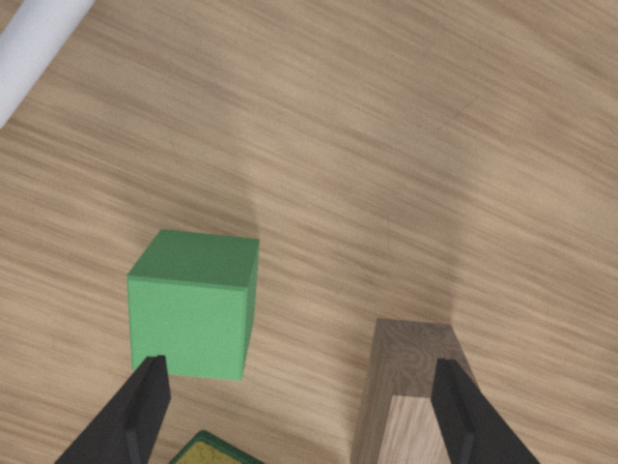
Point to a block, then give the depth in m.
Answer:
(404, 393), 0.158 m

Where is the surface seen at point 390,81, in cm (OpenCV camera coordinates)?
(2.8, -5.1, 15.9)

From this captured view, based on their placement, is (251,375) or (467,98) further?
(251,375)

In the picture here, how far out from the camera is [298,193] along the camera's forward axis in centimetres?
17.5

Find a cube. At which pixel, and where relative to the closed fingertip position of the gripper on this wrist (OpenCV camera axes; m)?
(194, 303), offset (-0.035, -0.018, 0.019)

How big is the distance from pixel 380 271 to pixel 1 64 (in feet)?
0.486

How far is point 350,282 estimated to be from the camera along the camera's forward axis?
0.191 meters

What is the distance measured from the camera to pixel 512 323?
0.651ft

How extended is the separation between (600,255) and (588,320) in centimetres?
3.1

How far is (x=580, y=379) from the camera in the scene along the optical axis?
210mm

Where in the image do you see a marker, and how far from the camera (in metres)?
[34,45], 0.142 metres

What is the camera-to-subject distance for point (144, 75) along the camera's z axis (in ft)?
0.521

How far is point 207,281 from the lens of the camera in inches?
5.88

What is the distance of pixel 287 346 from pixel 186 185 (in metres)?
0.083

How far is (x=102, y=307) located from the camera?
198 mm

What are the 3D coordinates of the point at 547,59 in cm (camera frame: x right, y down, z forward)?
(8.0, -5.7, 15.5)

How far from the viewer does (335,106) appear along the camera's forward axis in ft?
0.532

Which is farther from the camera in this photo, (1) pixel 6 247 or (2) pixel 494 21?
(1) pixel 6 247

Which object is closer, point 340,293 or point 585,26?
point 585,26

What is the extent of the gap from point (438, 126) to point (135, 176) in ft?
0.367
